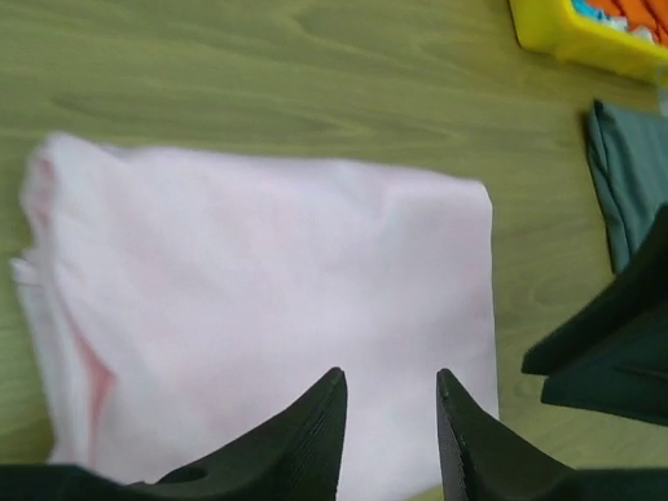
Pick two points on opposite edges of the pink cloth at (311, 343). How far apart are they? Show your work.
Actual size: about 27.2 cm
Edge pixels: (27, 317), (493, 360)
Size in pixels = sqrt((493 - 27)^2 + (360 - 317)^2) = 468 px
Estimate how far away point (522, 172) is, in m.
0.452
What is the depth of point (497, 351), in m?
0.398
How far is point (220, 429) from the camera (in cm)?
22.1
